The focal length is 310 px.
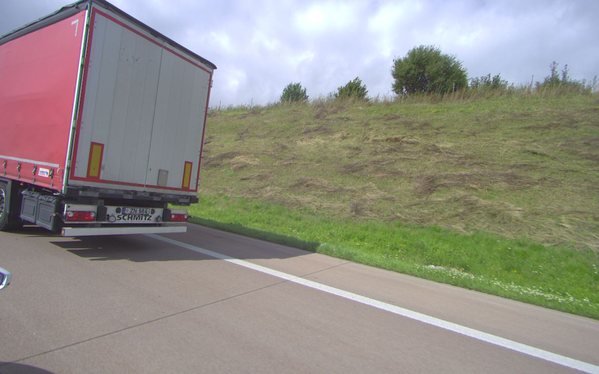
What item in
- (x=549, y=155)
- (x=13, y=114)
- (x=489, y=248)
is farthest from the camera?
(x=549, y=155)

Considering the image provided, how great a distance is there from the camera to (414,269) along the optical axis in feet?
24.2

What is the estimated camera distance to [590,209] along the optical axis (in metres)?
11.1

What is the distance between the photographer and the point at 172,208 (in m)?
6.28

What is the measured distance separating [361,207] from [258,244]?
6612 millimetres

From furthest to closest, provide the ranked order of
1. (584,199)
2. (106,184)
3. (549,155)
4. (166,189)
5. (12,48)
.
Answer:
1. (549,155)
2. (584,199)
3. (12,48)
4. (166,189)
5. (106,184)

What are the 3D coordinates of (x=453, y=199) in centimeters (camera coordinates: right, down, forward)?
(649, 17, 1313)

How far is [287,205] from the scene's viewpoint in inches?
608

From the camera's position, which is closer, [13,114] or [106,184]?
[106,184]

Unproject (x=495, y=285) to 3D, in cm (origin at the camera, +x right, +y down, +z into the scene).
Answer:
(426, 188, 672)

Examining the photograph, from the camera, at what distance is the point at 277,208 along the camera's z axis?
15.2m

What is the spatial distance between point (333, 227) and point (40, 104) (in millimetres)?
9879

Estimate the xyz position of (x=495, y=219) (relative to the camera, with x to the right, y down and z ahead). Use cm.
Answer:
(735, 87, 1160)

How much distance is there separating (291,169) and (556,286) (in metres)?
13.8

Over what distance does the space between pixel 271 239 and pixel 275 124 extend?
64.3 ft

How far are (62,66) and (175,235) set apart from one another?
3.29m

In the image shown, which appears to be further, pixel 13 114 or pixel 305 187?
pixel 305 187

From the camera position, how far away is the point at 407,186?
14.7m

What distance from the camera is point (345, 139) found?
21.5 metres

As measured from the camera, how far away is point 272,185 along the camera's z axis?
17676mm

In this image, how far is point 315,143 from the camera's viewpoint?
21915 millimetres

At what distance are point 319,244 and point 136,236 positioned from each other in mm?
4781
